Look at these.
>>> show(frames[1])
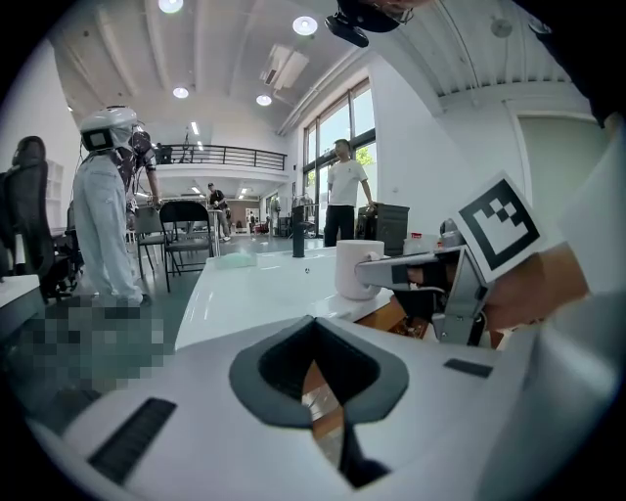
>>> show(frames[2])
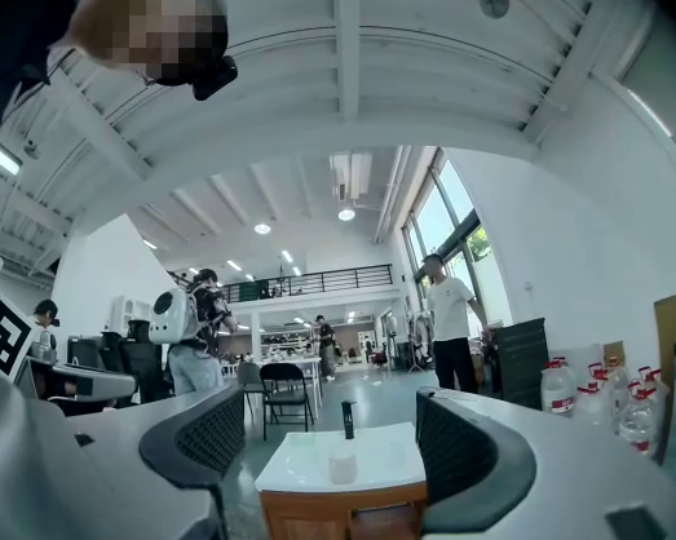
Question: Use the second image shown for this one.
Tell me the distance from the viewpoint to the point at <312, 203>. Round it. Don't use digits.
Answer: Six hundred six centimetres

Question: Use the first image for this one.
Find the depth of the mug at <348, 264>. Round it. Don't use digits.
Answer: Twenty-one centimetres

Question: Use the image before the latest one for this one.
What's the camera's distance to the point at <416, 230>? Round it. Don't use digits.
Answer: Two hundred centimetres

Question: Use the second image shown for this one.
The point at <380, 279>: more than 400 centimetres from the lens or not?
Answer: Yes

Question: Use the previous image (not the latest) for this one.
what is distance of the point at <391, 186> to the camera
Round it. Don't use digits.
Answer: Two hundred twenty-five centimetres

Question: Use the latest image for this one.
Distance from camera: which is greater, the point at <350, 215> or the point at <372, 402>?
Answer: The point at <350, 215>

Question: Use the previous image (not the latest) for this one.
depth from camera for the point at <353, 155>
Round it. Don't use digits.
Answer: Three hundred twenty-three centimetres

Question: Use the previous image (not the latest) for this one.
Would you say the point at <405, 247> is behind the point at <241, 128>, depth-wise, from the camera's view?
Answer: No

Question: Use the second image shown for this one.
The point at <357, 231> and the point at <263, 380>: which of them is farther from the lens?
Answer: The point at <357, 231>

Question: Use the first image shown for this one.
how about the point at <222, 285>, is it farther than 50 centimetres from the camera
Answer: No

